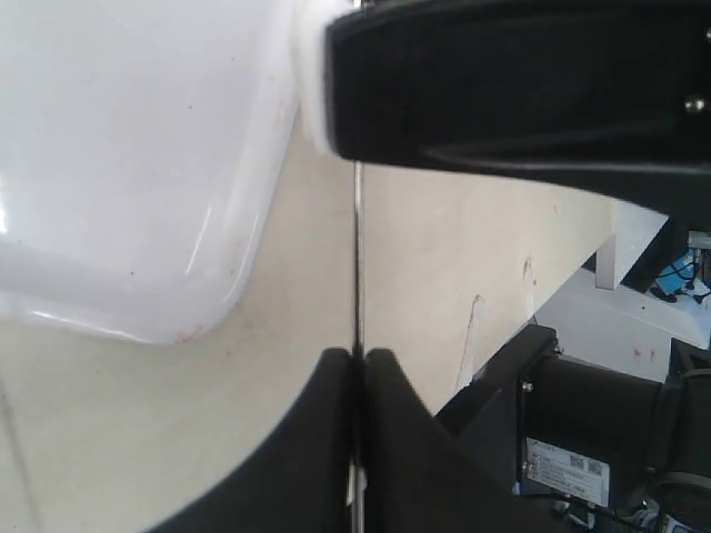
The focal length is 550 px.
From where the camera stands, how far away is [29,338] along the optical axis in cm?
15.4

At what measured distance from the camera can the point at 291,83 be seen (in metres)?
0.22

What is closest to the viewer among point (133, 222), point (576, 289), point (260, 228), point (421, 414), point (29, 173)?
point (421, 414)

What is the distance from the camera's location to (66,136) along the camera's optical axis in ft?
0.52

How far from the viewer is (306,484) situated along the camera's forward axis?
0.07 metres

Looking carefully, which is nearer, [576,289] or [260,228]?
[260,228]

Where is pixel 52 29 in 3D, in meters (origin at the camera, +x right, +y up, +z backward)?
(-0.083, 0.059, -0.153)

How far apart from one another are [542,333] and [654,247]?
101.4 cm

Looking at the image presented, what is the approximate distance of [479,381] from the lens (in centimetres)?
39.9

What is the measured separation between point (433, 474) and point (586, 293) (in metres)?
1.53

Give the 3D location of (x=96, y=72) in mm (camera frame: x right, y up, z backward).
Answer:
(-76, 50, -163)

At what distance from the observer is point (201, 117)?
19.4cm

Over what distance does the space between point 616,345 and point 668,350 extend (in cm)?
12.2

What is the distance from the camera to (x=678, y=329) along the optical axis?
1.42 metres

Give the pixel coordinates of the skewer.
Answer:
(358, 255)

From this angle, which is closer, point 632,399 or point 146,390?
point 146,390

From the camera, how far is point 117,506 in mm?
180

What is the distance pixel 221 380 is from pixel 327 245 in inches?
3.07
